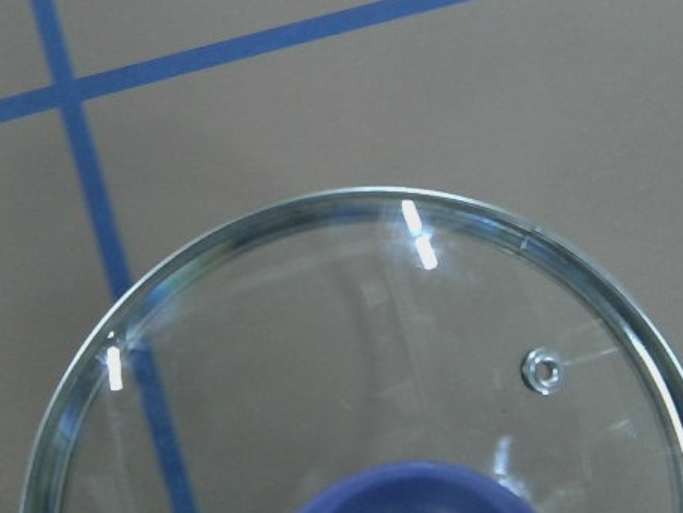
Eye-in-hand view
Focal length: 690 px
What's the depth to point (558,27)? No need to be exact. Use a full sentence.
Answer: Looking through the camera, point (558,27) is about 12 in away.
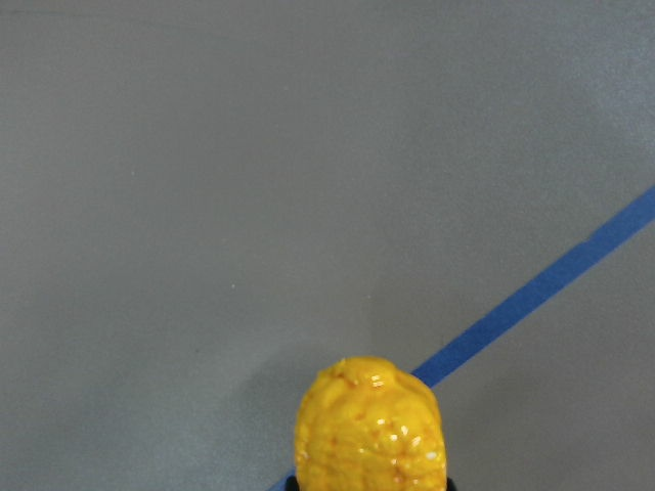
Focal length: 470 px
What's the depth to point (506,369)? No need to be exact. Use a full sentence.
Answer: Looking through the camera, point (506,369) is about 7 in away.
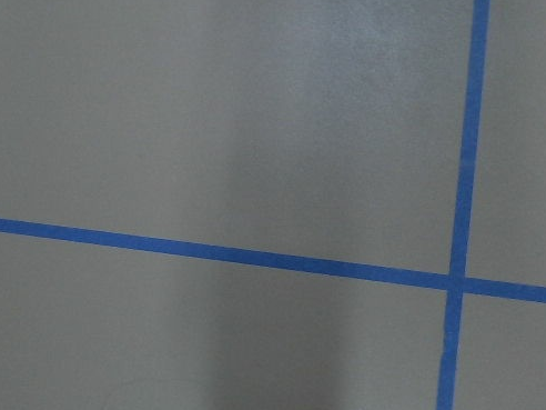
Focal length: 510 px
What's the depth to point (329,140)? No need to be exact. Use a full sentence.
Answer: Looking through the camera, point (329,140) is about 14 in away.
